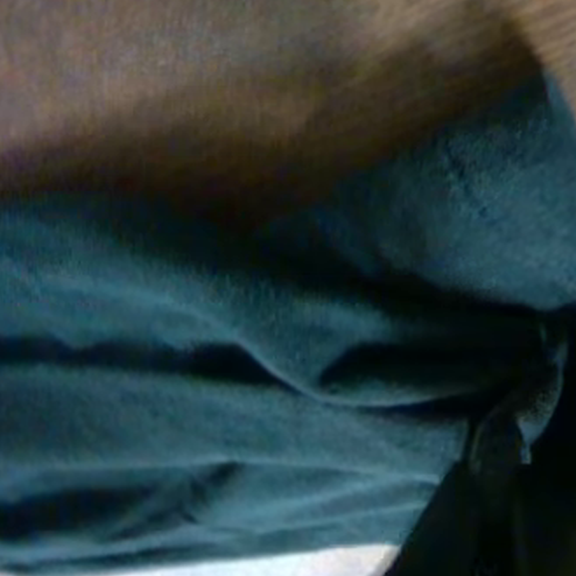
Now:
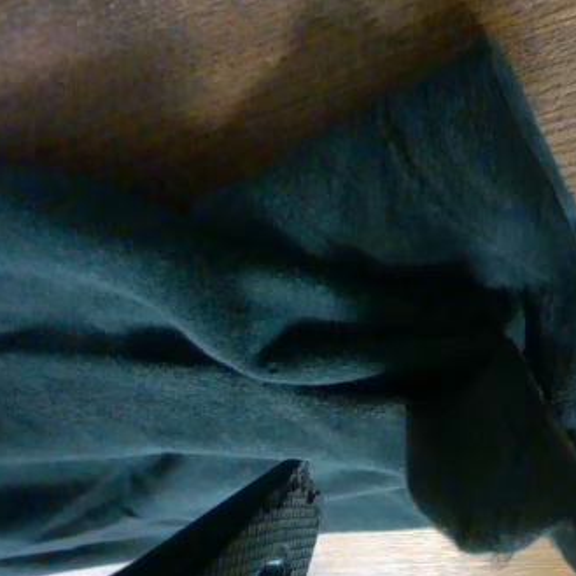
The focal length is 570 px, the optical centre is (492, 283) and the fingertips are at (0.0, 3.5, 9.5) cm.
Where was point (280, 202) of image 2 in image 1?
[341, 227]
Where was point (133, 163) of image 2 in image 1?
[204, 189]
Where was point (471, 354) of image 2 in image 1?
[524, 377]
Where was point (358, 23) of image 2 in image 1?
[416, 57]
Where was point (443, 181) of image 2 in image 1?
[500, 209]
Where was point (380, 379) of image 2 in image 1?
[436, 402]
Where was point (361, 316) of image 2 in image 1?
[417, 339]
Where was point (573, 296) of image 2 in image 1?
out of view
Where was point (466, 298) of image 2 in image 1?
[520, 322]
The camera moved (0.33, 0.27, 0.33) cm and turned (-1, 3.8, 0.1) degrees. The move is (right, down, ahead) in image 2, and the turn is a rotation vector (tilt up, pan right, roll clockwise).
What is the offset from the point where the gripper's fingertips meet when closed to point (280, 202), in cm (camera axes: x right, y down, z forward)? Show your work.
Same point in image 1: (341, 227)
Lens distortion: small
With the camera's turn undone = (341, 227) rotated by (1, -3.8, -0.1) degrees = (299, 216)
Parallax in x = 299 − 280 = 19 px
Pixels from centre = 299 − 492 = -193 px
Depth = (focal length × move right − pixels from centre × move ahead) ÷ parallax = (570 × 0.33 − (-193) × 0.33) ÷ 19 = (188.1 − (-63.69)) ÷ 19 = 251.79 ÷ 19 = 13.3 cm
Right of the camera = (x − centre x) × depth ÷ focal length = (280 − 492) × 13.3 ÷ 570 = -4.9 cm
Down from the camera = (y − centre y) × depth ÷ focal length = (202 − 283) × 13.3 ÷ 570 = -1.9 cm
From the fingertips = (right, down, depth) − fingertips = (-4.9, -1.9, 13.3) − (0.0, 3.5, 9.5) = (-4.9, -5.4, 3.8) cm
Between the fingers? no
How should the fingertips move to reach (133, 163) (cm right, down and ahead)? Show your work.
Same point in image 1: (204, 189)
Lens distortion: small
With the camera's turn undone = (204, 189) rotated by (1, -3.8, -0.1) degrees = (154, 176)
Parallax in x = 154 − 133 = 21 px
Pixels from centre = 154 − 492 = -338 px
Depth = (focal length × move right − pixels from centre × move ahead) ÷ parallax = (570 × 0.33 − (-338) × 0.33) ÷ 21 = (188.1 − (-111.54)) ÷ 21 = 299.64 ÷ 21 = 14.3 cm
Right of the camera = (x − centre x) × depth ÷ focal length = (133 − 492) × 14.3 ÷ 570 = -9.0 cm
Down from the camera = (y − centre y) × depth ÷ focal length = (163 − 283) × 14.3 ÷ 570 = -3.0 cm
From the fingertips = (right, down, depth) − fingertips = (-9.0, -3.0, 14.3) − (0.0, 3.5, 9.5) = (-9.0, -6.5, 4.8) cm
Between the fingers? no
